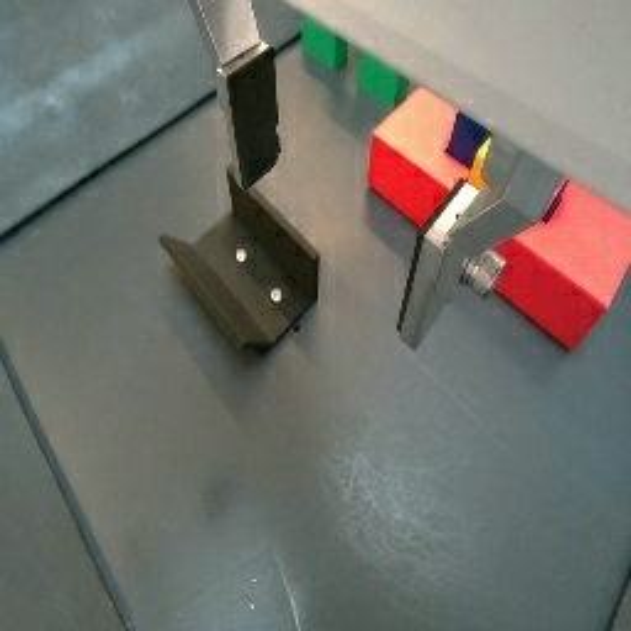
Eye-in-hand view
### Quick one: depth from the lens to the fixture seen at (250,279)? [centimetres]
The fixture seen at (250,279) sits about 36.3 centimetres away.

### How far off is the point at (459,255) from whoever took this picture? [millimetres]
The camera is 110 millimetres from the point at (459,255).

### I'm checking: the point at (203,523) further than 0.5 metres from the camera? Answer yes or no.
No

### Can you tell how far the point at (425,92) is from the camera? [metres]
That's 0.406 metres.

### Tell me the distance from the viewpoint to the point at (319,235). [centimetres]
It's about 39.3 centimetres away.

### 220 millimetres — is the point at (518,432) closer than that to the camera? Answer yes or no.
No

